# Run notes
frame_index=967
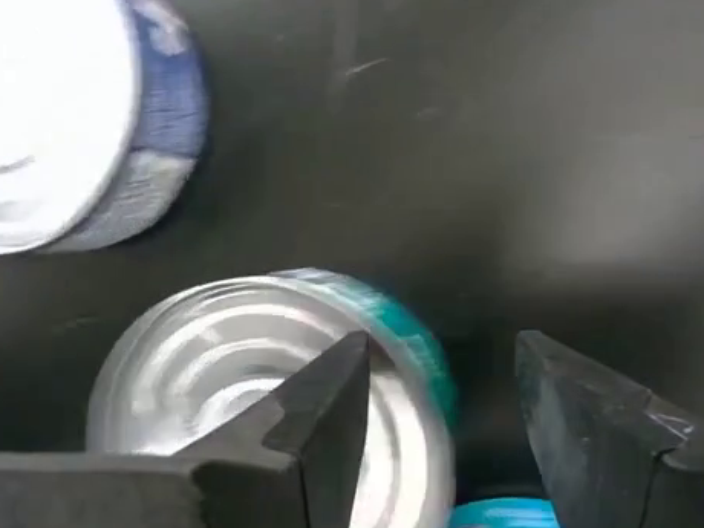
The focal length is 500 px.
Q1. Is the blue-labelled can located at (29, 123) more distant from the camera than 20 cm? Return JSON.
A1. {"result": false}

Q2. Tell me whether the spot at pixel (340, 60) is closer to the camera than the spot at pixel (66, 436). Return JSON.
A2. {"result": true}

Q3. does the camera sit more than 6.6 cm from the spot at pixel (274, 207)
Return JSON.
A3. {"result": true}

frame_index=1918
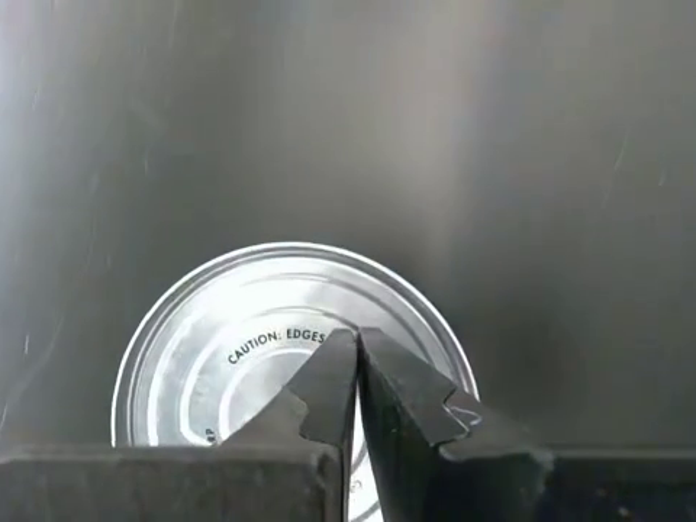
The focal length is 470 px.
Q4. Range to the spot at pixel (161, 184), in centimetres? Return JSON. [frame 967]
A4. {"result_cm": 14.1}

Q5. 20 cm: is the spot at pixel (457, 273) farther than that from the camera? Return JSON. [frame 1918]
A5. {"result": false}

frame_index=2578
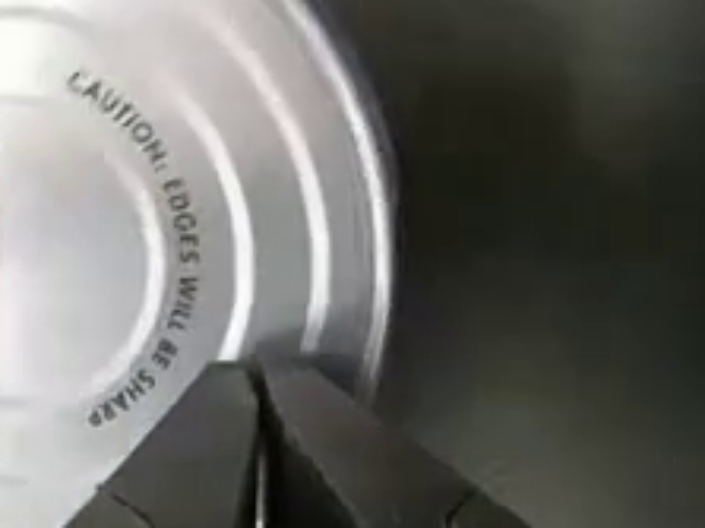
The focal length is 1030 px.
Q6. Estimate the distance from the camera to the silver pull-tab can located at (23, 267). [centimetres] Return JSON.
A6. {"result_cm": 12.3}

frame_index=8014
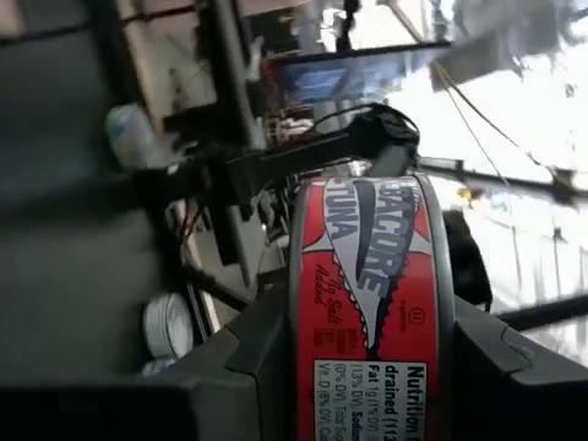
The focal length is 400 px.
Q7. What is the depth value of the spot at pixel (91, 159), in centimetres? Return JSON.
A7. {"result_cm": 46.1}

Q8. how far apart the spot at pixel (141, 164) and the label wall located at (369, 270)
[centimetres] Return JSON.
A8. {"result_cm": 51.2}

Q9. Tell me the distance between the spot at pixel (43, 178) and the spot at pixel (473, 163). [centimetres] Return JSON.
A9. {"result_cm": 391.3}

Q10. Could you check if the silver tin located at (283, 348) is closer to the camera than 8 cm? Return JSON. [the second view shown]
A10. {"result": false}

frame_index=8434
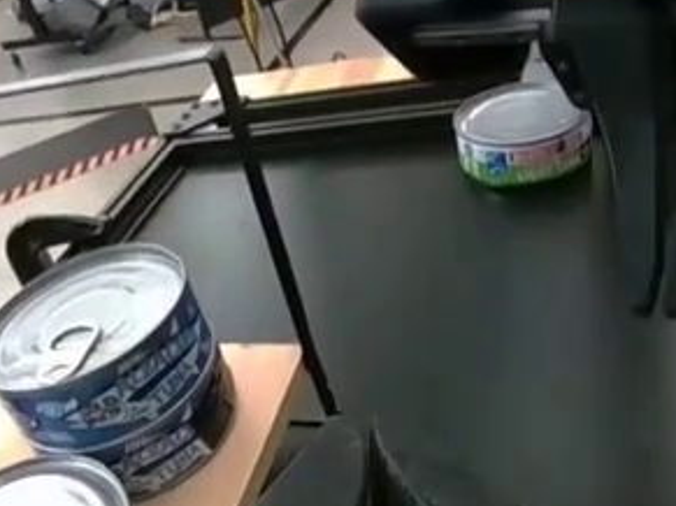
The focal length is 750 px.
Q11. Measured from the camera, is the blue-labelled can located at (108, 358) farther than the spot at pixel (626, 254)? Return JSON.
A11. {"result": true}

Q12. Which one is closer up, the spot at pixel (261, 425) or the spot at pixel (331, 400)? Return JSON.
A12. {"result": "spot at pixel (261, 425)"}

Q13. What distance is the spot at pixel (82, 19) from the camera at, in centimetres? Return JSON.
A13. {"result_cm": 400.5}

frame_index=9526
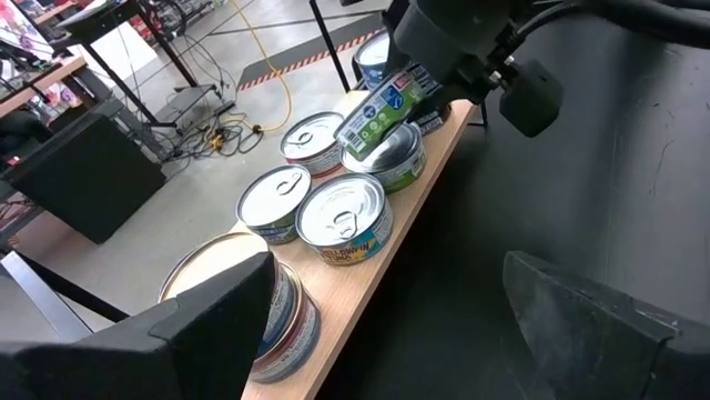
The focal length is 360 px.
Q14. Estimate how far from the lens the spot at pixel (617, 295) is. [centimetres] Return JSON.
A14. {"result_cm": 7.6}

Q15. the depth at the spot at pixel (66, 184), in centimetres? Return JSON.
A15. {"result_cm": 202.0}

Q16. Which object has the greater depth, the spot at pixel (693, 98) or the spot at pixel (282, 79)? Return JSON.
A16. {"result": "spot at pixel (282, 79)"}

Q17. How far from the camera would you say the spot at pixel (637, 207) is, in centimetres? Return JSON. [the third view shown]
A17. {"result_cm": 13.4}

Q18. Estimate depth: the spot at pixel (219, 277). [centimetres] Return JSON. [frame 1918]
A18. {"result_cm": 13.6}

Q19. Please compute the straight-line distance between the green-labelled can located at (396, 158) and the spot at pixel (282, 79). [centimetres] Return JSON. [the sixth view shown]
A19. {"result_cm": 281.6}

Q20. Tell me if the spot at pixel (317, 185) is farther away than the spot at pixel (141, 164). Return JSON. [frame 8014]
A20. {"result": false}

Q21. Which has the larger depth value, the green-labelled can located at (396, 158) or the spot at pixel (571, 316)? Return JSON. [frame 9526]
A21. {"result": "green-labelled can located at (396, 158)"}

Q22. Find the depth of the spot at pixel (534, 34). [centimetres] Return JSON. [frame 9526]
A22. {"result_cm": 54.0}

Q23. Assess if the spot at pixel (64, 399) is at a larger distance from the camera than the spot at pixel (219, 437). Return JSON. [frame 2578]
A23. {"result": true}

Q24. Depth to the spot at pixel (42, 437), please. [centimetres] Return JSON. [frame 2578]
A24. {"result_cm": 12.7}

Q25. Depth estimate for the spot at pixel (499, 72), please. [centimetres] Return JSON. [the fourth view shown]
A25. {"result_cm": 345.6}

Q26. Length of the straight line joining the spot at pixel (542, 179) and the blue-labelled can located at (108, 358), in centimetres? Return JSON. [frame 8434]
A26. {"result_cm": 31.3}

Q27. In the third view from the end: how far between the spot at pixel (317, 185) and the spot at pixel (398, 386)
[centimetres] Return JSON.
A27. {"result_cm": 5.0}

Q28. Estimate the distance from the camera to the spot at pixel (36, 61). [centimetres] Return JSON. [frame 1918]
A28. {"result_cm": 13.9}

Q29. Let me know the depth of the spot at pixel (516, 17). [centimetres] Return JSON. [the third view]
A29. {"result_cm": 13.0}

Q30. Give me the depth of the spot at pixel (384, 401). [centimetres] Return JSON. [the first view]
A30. {"result_cm": 11.0}

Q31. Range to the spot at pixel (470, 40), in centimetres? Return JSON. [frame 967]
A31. {"result_cm": 12.8}

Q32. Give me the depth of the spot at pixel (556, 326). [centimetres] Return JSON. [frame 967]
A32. {"result_cm": 12.8}

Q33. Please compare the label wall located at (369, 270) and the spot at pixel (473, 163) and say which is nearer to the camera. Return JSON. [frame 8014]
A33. {"result": "label wall located at (369, 270)"}

